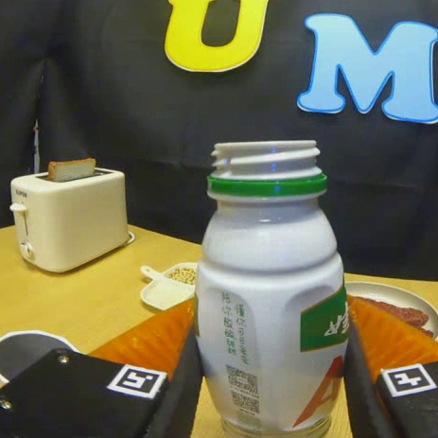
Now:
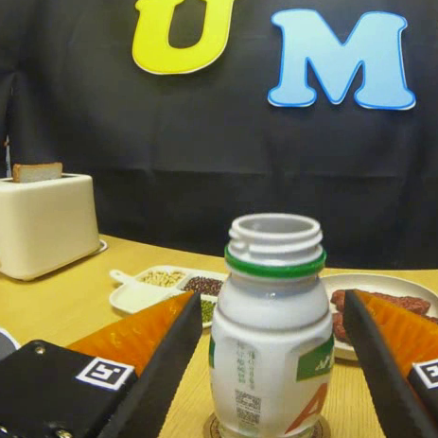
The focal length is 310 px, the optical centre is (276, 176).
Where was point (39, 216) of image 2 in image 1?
[73, 213]
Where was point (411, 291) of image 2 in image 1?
[412, 303]
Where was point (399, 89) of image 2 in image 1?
[426, 102]
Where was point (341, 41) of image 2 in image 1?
[373, 49]
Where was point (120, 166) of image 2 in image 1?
[150, 160]
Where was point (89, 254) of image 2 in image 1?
[118, 246]
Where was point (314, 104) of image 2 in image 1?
[342, 111]
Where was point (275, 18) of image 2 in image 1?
[309, 21]
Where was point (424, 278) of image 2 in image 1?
[426, 291]
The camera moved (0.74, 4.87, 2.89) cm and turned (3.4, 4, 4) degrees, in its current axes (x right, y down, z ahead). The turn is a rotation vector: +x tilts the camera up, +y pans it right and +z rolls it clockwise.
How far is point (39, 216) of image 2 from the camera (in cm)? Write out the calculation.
Match in image 1: (73, 213)
Lens distortion: too large to triangulate
Depth by eye ≈ 36.9 cm
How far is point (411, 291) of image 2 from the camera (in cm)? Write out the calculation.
Match in image 1: (412, 303)
Lens distortion: too large to triangulate
Depth by eye ≈ 37.2 cm
